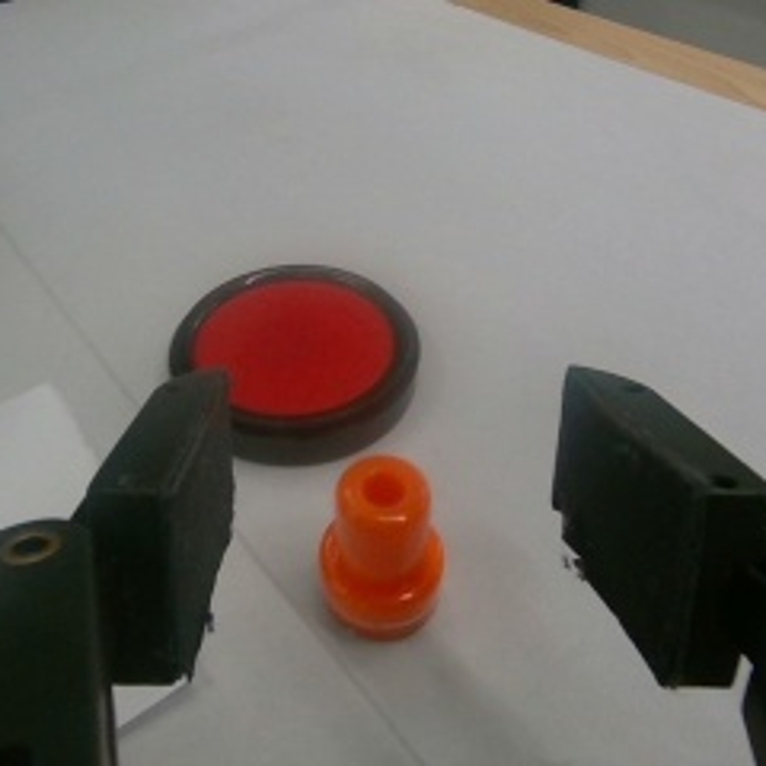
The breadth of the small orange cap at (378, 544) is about 2.5 cm.
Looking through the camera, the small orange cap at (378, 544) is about 12.8 cm away.
